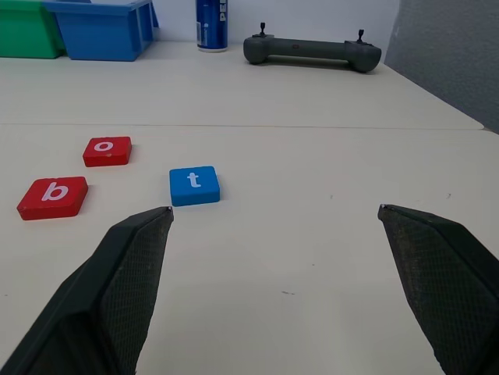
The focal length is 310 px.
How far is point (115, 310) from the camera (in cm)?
6.1
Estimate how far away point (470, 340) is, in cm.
6.3
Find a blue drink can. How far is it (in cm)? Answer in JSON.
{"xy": [210, 23], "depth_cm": 56.7}
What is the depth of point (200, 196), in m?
0.199
